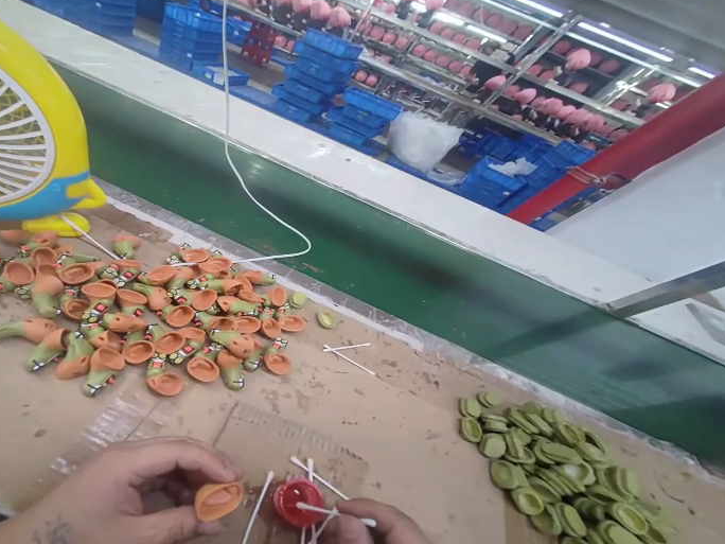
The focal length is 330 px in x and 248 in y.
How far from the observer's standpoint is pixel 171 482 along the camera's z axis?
0.210 m

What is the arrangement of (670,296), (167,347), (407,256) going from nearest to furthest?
(167,347), (407,256), (670,296)

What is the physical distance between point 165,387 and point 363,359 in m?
0.251

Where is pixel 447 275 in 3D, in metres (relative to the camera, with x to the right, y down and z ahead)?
(0.155, 0.011, 0.755)

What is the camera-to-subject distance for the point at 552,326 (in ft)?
2.667

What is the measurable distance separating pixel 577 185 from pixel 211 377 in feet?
6.683

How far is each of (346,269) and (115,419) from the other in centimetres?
44.3

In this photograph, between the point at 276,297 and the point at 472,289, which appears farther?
the point at 472,289

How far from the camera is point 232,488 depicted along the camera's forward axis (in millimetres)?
194

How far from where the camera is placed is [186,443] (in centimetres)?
19.0

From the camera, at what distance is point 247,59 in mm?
4015

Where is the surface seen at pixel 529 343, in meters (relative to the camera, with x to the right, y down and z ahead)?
(0.281, 0.174, 0.722)

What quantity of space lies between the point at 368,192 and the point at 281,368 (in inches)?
26.65

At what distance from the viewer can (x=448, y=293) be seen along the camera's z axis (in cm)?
70.7

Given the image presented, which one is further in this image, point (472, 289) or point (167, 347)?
point (472, 289)

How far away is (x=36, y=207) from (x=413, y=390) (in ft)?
1.737

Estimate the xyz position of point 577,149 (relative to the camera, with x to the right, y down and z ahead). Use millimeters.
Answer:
(1773, -1427, 3797)

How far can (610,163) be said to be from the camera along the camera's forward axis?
1857 millimetres

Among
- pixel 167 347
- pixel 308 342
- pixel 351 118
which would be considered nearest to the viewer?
pixel 167 347

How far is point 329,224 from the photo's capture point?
680 mm

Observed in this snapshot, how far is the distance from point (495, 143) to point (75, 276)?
6.459 m

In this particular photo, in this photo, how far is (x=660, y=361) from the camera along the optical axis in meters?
0.975

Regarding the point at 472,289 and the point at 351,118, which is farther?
the point at 351,118
